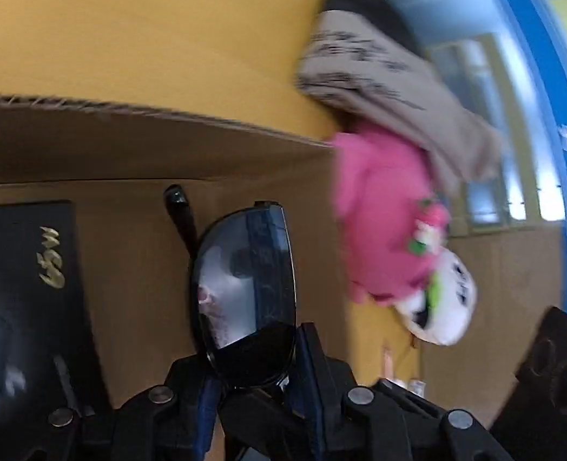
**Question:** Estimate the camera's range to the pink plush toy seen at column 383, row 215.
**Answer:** 31.2 cm

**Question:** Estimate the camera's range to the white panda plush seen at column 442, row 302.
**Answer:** 47.6 cm

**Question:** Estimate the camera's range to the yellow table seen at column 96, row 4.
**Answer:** 15.2 cm

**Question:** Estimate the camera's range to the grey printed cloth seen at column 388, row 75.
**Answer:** 33.4 cm

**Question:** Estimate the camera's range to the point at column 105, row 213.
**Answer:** 14.5 cm

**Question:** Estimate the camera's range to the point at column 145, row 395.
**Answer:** 7.4 cm

